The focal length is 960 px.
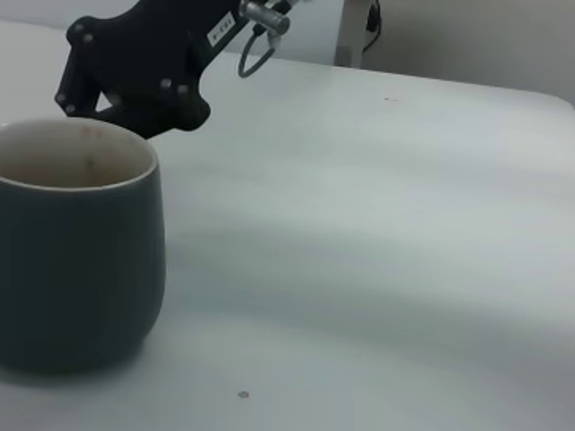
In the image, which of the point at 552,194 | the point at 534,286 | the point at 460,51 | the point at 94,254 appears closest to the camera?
the point at 94,254

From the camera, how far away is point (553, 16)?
2.175 m

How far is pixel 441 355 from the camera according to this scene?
444 mm

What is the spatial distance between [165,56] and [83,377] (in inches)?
6.08

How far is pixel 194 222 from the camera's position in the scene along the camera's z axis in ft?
1.762

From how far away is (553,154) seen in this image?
70.6 cm

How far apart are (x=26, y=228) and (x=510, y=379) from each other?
22.0 centimetres

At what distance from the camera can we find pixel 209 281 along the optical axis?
0.479m

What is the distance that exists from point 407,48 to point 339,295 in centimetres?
179.4

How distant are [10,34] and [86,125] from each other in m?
0.449

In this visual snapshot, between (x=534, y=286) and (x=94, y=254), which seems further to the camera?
(x=534, y=286)

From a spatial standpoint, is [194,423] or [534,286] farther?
[534,286]

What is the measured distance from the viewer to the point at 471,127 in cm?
74.0

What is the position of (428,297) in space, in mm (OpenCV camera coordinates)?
(70, 41, 493)

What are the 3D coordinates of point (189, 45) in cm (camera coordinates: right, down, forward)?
(-4.6, -7.9, 45.0)

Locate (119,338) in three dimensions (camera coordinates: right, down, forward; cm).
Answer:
(-6.9, 5.1, 39.2)

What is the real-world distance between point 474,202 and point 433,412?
0.233m

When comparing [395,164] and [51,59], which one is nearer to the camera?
[395,164]

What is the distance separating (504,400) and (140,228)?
17.1 centimetres

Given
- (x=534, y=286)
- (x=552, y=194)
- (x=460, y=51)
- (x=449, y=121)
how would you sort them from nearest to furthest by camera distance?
(x=534, y=286) → (x=552, y=194) → (x=449, y=121) → (x=460, y=51)

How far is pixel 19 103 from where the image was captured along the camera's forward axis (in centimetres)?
67.4

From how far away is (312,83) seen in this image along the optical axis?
79.4cm

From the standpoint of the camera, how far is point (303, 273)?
49.9 centimetres
